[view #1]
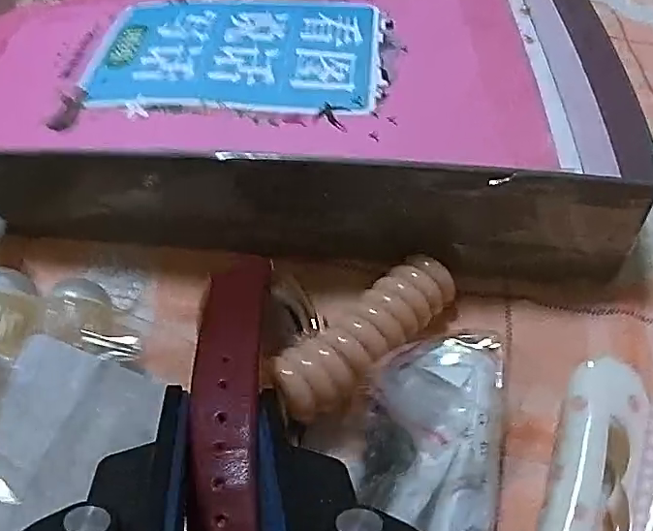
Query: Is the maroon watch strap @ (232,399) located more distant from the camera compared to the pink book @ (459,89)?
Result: No.
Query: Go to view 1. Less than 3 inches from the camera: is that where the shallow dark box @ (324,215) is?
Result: No.
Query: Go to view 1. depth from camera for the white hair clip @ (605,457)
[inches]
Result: About 4 inches.
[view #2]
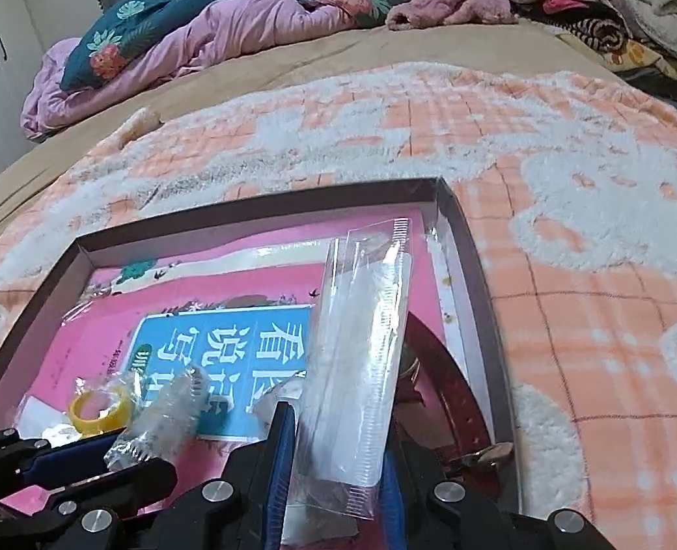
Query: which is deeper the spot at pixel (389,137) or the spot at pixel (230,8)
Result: The spot at pixel (230,8).
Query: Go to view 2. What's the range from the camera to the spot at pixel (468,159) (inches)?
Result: About 14 inches.
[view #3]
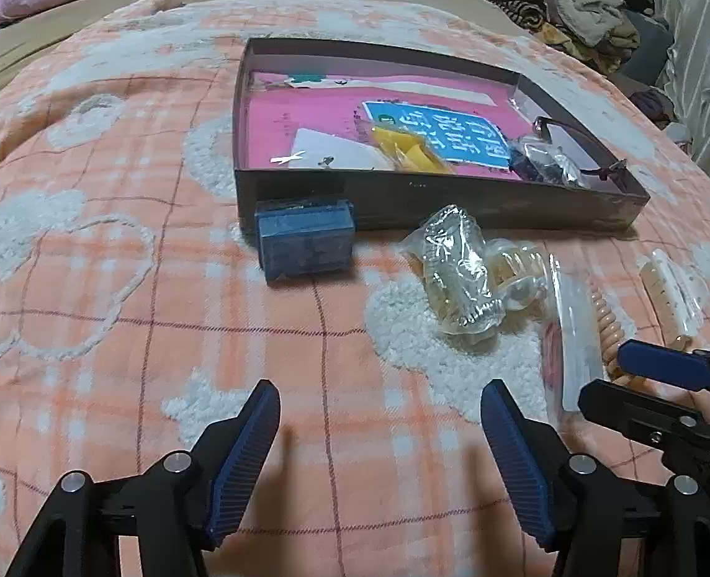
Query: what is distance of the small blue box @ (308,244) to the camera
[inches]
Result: About 6 inches.
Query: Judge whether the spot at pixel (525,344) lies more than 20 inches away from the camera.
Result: No.
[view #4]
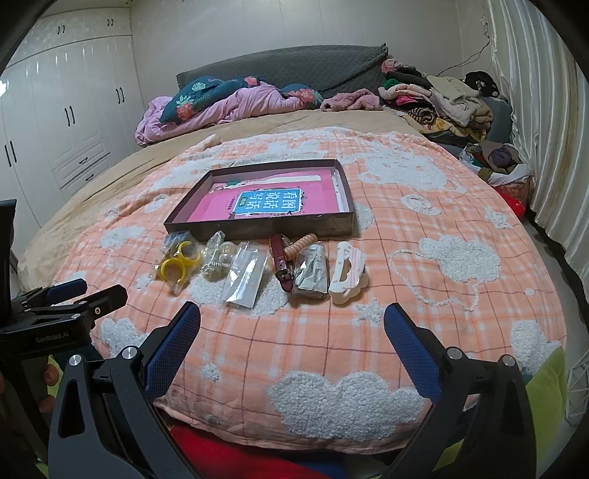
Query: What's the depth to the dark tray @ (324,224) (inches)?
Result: About 12 inches.
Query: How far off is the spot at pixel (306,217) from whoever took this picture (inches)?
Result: About 12 inches.
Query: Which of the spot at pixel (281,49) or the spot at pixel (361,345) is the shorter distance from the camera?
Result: The spot at pixel (361,345).
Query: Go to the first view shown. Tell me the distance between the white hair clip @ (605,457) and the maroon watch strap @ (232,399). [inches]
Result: About 3 inches.
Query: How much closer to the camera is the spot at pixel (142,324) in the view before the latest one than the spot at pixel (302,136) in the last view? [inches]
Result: 25 inches.
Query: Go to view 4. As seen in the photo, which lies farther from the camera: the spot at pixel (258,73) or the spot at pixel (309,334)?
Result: The spot at pixel (258,73).
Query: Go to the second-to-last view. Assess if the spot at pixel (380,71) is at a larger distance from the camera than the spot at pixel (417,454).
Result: Yes.
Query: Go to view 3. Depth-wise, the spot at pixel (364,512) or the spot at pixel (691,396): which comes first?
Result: The spot at pixel (364,512).
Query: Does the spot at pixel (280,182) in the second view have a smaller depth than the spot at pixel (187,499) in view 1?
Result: No.
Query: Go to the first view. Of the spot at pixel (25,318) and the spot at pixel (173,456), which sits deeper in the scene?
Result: The spot at pixel (25,318).
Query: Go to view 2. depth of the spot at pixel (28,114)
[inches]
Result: About 47 inches.
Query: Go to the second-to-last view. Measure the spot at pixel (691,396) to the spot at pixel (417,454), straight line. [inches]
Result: About 8 inches.
